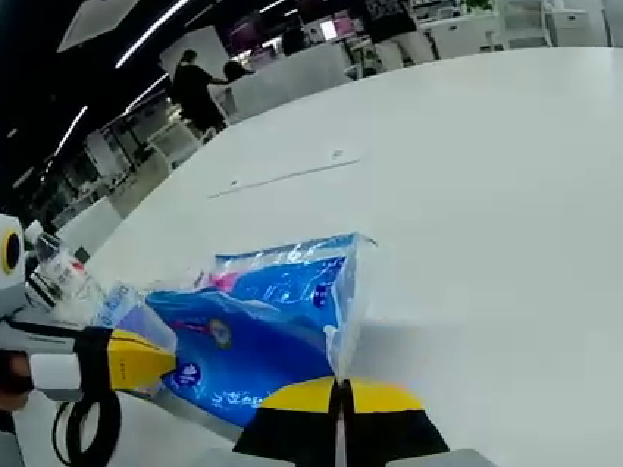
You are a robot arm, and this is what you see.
The straight-line distance between the spot at (359, 50) and the pack at pixel (253, 328) is 3.44 metres.
Measured from the camera, the spot at (188, 11) sits behind the spot at (378, 187) by 3.60 metres.
From where the picture was taken, the pack at pixel (253, 328) is about 0.14 metres away.
The real-world distance between the spot at (232, 69) and the spot at (243, 37) is approximately 0.58 metres.
Of the spot at (243, 37) and the spot at (526, 135), the more remote from the camera is the spot at (243, 37).
The camera is separated from the spot at (275, 58) by 3.17 metres.
The distance between the lens and the spot at (232, 69) is 2.83 metres.
The camera depth at the spot at (359, 50) is 2.88 metres.
